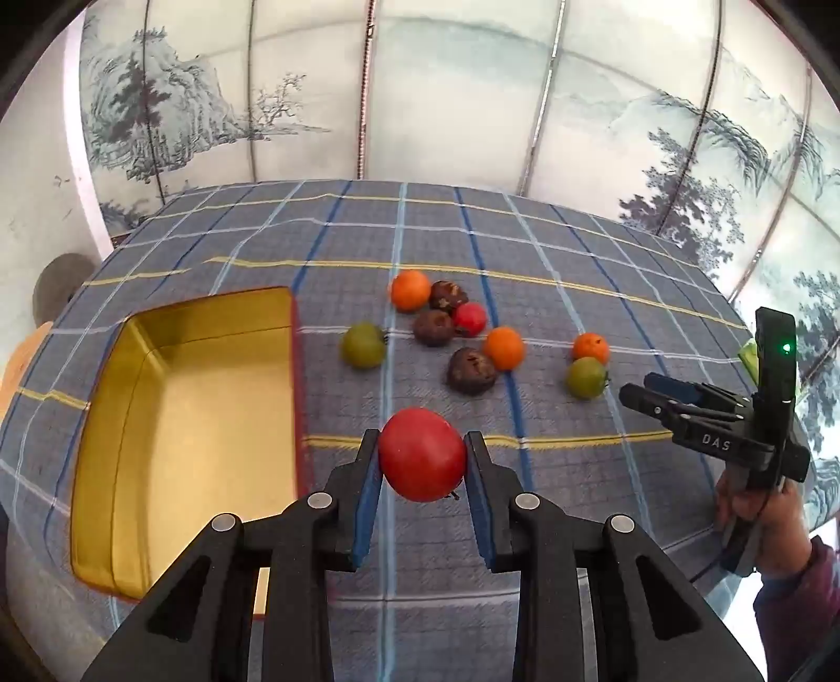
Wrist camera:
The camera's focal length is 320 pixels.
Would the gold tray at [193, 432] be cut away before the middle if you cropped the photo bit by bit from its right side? no
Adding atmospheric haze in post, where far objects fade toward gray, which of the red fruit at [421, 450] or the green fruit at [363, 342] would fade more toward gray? the green fruit
